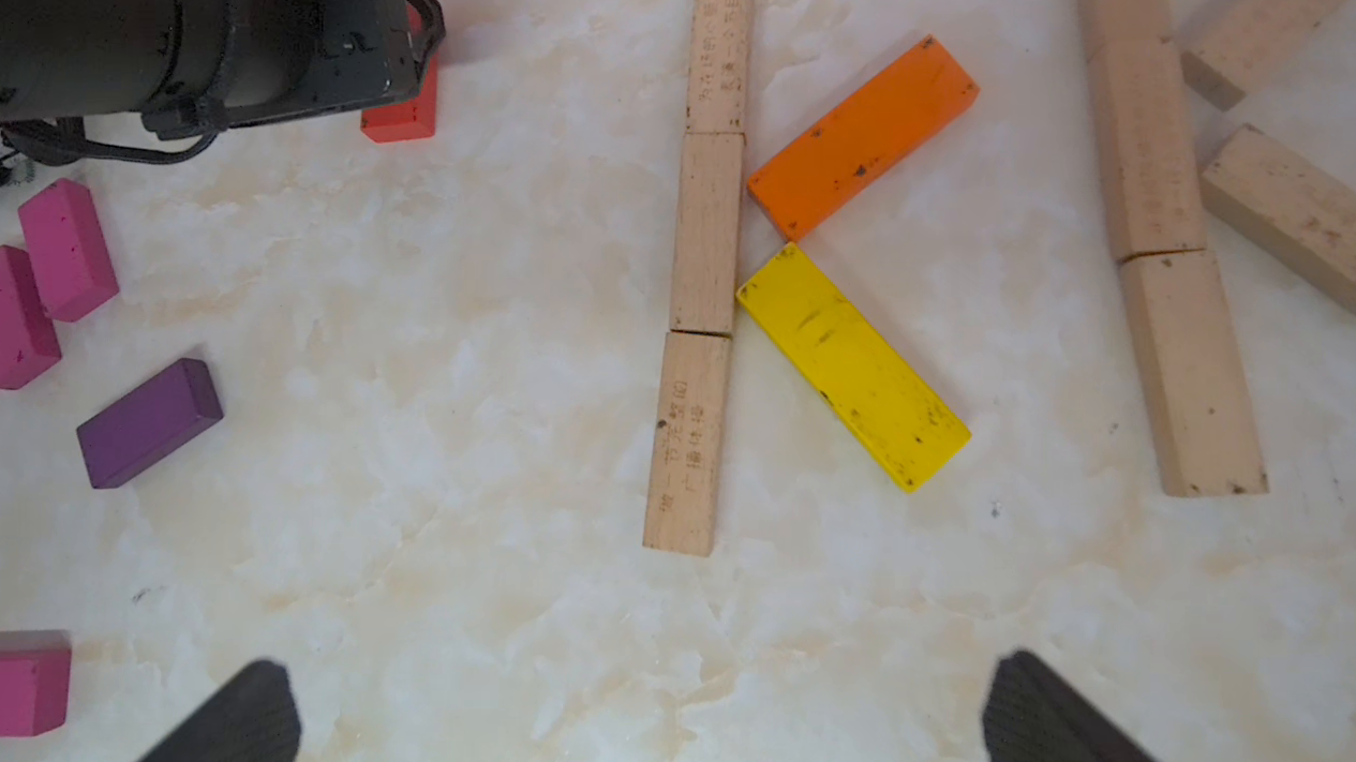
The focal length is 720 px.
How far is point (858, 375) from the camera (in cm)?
26.2
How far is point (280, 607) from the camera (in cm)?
30.3
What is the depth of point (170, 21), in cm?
18.9
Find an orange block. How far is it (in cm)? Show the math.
Pixel: (896, 111)
Endpoints: (767, 212), (957, 64)
Span in the image = √((957 - 767)² + (212 - 64)²) = 241 px
Physical span ≈ 9.0 cm
Distance = focal length · physical span / span in the image = 720 · 9.0 / 241 = 26.9 cm
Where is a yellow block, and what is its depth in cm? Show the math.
Pixel: (904, 424)
Endpoints: (822, 395), (882, 339)
Span in the image = √((882 - 822)² + (395 - 339)²) = 82 px
Physical span ≈ 2.9 cm
Distance = focal length · physical span / span in the image = 720 · 2.9 / 82 = 25.5 cm
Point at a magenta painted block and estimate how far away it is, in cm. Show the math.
Pixel: (60, 223)
Endpoints: (48, 187), (86, 315)
Span in the image = √((86 - 48)² + (315 - 187)²) = 134 px
Physical span ≈ 6.4 cm
Distance = focal length · physical span / span in the image = 720 · 6.4 / 134 = 34.4 cm
